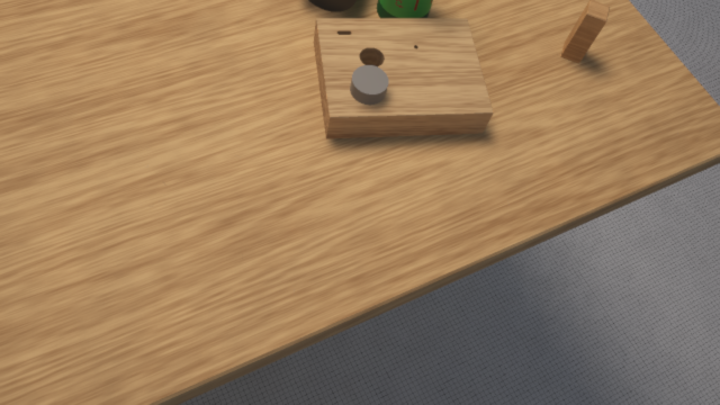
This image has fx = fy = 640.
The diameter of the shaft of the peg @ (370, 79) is 1.2 inches.
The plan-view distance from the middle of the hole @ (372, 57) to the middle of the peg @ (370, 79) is 1.4 inches.
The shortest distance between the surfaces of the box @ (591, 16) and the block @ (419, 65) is 4.0 inches.
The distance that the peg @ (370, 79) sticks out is 0.6 inches.
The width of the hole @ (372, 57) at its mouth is 0.9 inches.
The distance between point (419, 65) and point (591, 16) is 6.6 inches.
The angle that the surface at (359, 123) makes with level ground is 90 deg.
